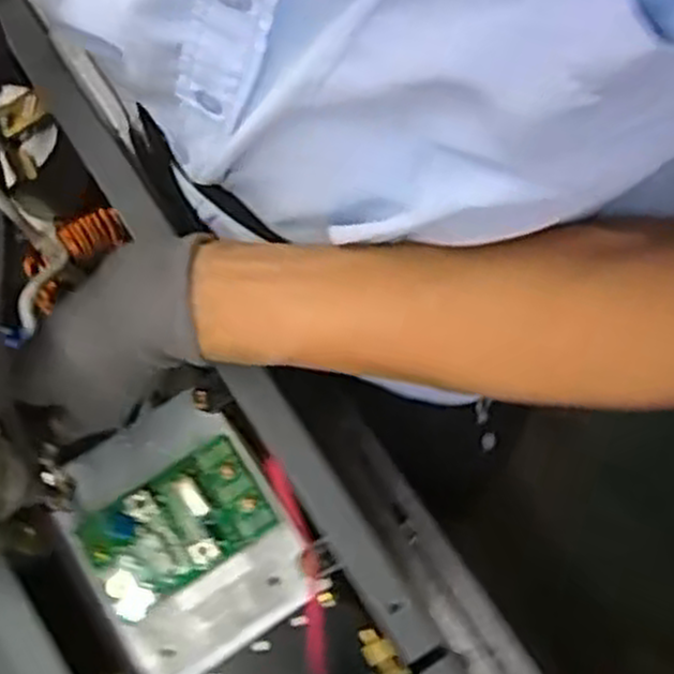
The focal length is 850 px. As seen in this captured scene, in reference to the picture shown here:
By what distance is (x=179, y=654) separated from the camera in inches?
18.11

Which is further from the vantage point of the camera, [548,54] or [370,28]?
[370,28]

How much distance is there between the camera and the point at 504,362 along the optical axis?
12.87 inches

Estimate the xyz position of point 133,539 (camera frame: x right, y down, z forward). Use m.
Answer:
(-0.112, 0.111, 0.460)

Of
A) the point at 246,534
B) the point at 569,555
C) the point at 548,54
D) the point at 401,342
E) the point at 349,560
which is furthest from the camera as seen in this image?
the point at 569,555

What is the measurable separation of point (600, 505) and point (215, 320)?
4.388 ft

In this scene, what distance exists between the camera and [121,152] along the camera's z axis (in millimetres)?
450

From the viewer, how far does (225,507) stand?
1.530 ft

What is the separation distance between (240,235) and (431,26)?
0.808 ft

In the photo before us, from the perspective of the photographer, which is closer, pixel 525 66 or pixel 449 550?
pixel 525 66

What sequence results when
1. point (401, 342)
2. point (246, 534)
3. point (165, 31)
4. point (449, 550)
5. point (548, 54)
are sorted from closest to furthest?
1. point (548, 54)
2. point (165, 31)
3. point (401, 342)
4. point (246, 534)
5. point (449, 550)

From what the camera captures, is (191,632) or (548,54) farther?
(191,632)

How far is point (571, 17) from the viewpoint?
0.619 ft

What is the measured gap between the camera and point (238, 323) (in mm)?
367

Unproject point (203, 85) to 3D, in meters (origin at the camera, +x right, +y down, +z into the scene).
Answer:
(-0.052, -0.098, 0.331)

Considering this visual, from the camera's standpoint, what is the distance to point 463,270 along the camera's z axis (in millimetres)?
350

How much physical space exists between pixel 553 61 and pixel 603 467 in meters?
1.490

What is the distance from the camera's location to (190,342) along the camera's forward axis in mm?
362

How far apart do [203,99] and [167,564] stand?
0.810ft

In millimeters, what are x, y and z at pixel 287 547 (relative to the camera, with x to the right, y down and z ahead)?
(-28, 118, 472)

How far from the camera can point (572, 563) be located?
1.513 meters

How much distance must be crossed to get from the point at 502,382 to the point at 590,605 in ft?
4.117

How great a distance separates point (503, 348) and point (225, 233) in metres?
0.187
